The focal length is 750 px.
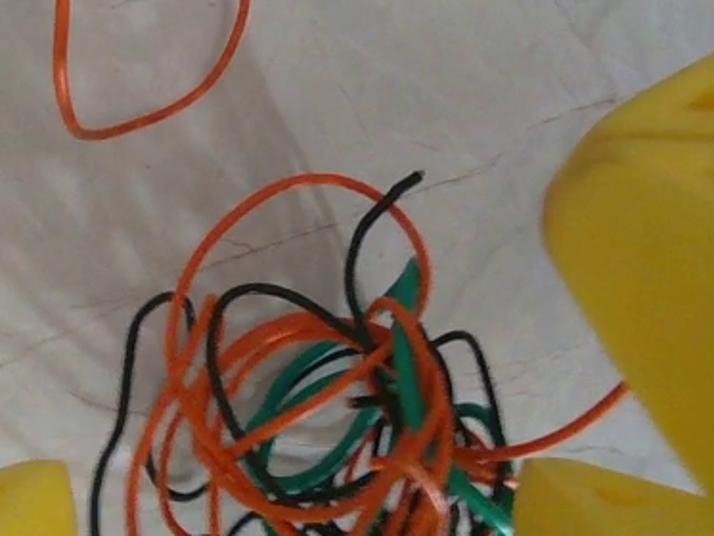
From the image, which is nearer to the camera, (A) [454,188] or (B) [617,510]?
(B) [617,510]

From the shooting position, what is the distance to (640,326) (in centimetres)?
7.9

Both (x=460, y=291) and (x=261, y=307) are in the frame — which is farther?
(x=460, y=291)

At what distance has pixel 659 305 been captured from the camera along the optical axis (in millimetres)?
76

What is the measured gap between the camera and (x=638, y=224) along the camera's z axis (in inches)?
2.93

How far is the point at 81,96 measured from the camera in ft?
0.429

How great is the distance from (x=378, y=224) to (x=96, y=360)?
65mm

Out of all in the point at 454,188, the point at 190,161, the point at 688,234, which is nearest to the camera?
the point at 688,234

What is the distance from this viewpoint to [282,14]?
14.4 cm

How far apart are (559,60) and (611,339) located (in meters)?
0.111

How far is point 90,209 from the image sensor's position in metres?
0.137

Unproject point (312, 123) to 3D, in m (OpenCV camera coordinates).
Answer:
(-0.009, -0.030, 0.152)

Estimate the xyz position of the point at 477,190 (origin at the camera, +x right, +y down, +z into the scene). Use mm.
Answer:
(27, -18, 175)

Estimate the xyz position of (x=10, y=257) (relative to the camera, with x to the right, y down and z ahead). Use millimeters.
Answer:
(-63, -2, 132)

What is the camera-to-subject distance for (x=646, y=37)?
0.609 ft

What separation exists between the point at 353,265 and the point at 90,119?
2.43 inches

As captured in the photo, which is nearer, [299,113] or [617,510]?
[617,510]

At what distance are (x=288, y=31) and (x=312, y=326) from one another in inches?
2.35

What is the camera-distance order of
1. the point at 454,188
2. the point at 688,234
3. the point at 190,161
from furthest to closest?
the point at 454,188
the point at 190,161
the point at 688,234

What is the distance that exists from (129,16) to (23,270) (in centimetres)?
5.1

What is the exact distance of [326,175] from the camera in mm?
155

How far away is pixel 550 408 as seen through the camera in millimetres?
201

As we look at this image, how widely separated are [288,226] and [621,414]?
114 mm
